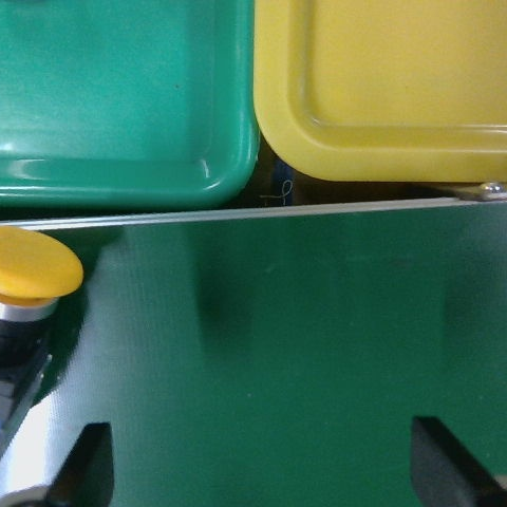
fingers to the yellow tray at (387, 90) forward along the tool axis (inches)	3.3
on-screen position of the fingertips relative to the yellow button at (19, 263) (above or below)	below
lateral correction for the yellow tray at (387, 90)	right
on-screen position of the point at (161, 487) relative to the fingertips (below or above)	below
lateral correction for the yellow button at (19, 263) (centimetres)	left 7.5
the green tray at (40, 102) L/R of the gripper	left
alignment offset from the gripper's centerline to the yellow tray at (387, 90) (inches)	right 2.6, up 4.9
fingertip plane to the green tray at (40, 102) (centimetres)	8.8
